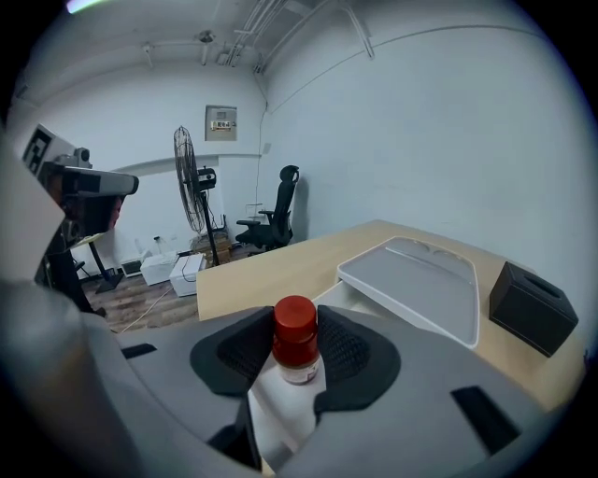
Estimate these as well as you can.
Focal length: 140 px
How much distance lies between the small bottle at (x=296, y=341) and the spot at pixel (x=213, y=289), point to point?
I'd say 0.26 metres.
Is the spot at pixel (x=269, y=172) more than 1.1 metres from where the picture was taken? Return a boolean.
True
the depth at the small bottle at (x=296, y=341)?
0.08 metres or so.
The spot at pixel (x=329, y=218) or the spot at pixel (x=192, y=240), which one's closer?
It looks like the spot at pixel (x=329, y=218) is nearer.
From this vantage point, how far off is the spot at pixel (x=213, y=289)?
Roughly 0.26 metres.
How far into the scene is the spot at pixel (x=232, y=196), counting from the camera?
Its depth is about 1.97 metres.
